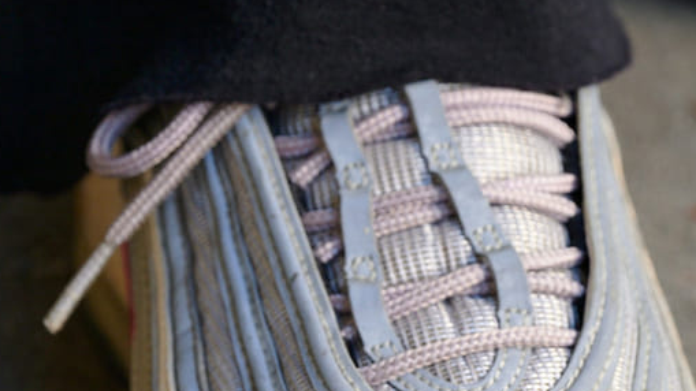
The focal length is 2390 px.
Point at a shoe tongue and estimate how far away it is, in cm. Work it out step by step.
Location: (446, 234)
Opposite edges: (358, 97), (550, 384)
Apparent size = √((550 − 358)² + (384 − 97)²) = 345 px
Actual size ≈ 6.5 cm
Depth = focal length × actual size / apparent size = 2390 × 6.5 / 345 = 45.0 cm
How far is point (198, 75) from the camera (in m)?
0.446
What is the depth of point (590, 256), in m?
0.453
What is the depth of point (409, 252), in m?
0.441
